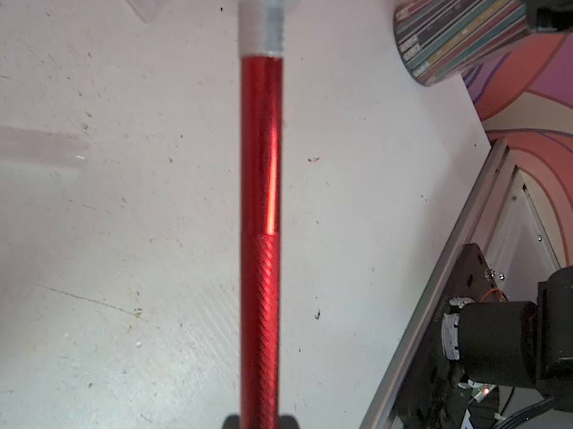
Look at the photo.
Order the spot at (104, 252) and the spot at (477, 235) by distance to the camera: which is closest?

spot at (104, 252)

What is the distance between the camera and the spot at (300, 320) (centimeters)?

25.8

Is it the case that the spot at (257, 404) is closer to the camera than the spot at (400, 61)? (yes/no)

Yes.

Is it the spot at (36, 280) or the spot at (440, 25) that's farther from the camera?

spot at (440, 25)

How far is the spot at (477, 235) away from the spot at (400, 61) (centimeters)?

19.0

